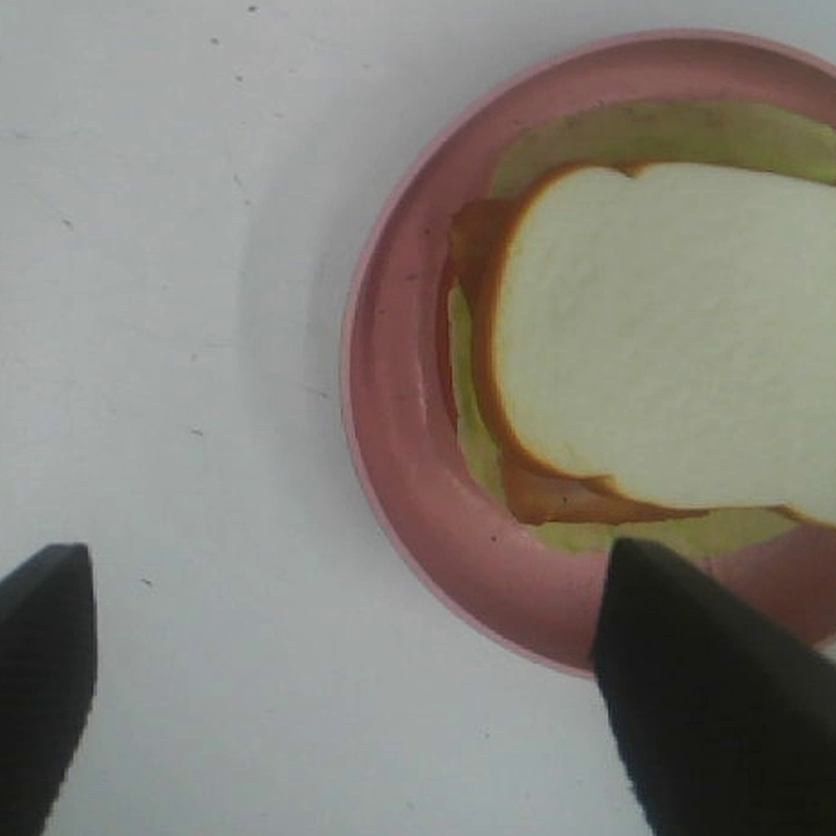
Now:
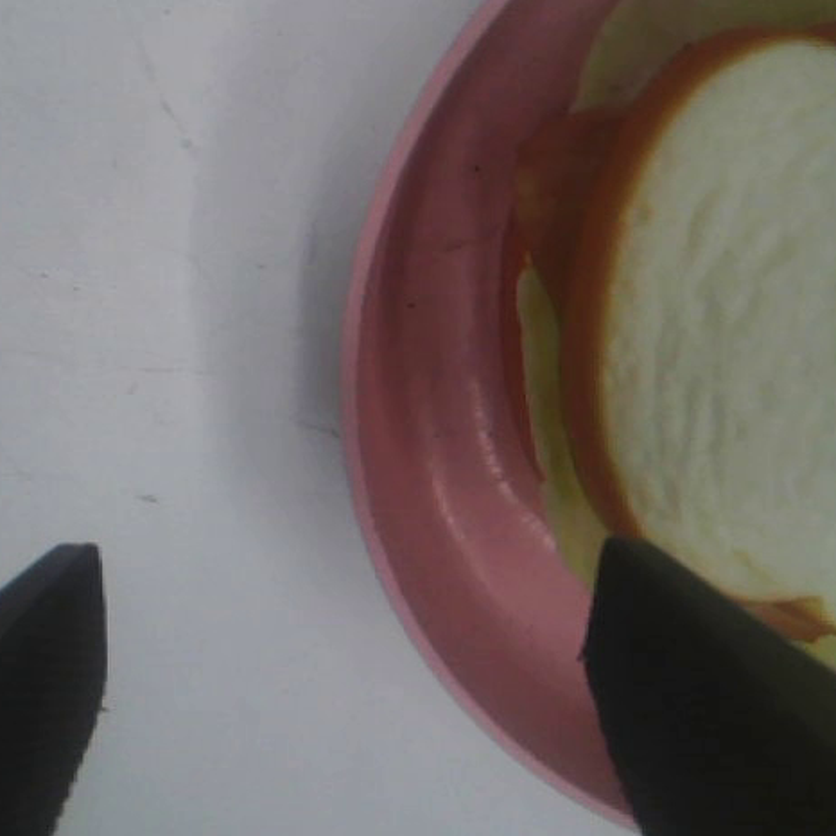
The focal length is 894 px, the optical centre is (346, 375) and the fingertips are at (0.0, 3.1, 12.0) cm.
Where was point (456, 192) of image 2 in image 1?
[414, 244]
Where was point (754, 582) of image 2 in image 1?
[574, 464]
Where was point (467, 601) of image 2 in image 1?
[408, 507]
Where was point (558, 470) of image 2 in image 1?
[468, 407]
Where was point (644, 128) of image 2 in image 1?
[521, 207]
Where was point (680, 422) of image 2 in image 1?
[535, 369]
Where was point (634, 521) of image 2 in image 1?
[509, 424]
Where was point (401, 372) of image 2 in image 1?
[373, 356]
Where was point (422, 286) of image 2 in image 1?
[389, 300]
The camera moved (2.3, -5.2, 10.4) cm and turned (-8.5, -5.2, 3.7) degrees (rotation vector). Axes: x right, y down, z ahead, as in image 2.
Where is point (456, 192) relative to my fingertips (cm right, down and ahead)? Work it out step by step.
Same point in image 1: (414, 244)
Lens distortion: small
Corrected for the turn = (414, 244) rotated by (8.5, 5.2, -3.7) degrees = (487, 95)
Parallax in y = 95 - 192 = -97 px
Pixels from centre = 95 - 375 = -280 px
Depth = (focal length * move down - pixels from centre * move ahead) / parallax = (894 * (-5.2) - (-280) * 10.4) / (-97) = (-4648.8 - (-2912)) / (-97) = -1736.8 / (-97) = 17.9 cm
Right of the camera = (x - centre x) * depth / focal length = (456 - 346) * 17.9 / 894 = 2.2 cm
Down from the camera = (y - centre y) * depth / focal length = (192 - 375) * 17.9 / 894 = -3.7 cm
Offset = (right, down, depth) - fingertips = (2.2, -3.7, 17.9) - (0.0, 3.1, 12.0) = (2.2, -6.8, 5.9) cm
Between the fingers? no
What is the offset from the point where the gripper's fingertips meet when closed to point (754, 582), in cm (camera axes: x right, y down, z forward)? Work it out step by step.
Same point in image 1: (574, 464)
Lens distortion: small
Corrected for the turn = (574, 464) rotated by (8.5, 5.2, -3.7) degrees = (663, 314)
Parallax in y = 314 - 582 = -268 px
Pixels from centre = 314 - 375 = -61 px
Depth = (focal length * move down - pixels from centre * move ahead) / parallax = (894 * (-5.2) - (-61) * 10.4) / (-268) = (-4648.8 - (-634.4)) / (-268) = -4014.4 / (-268) = 15.0 cm
Right of the camera = (x - centre x) * depth / focal length = (754 - 346) * 15.0 / 894 = 6.8 cm
Down from the camera = (y - centre y) * depth / focal length = (582 - 375) * 15.0 / 894 = 3.5 cm
Offset = (right, down, depth) - fingertips = (6.8, 3.5, 15.0) - (0.0, 3.1, 12.0) = (6.8, 0.4, 3.0) cm
Between the fingers? no
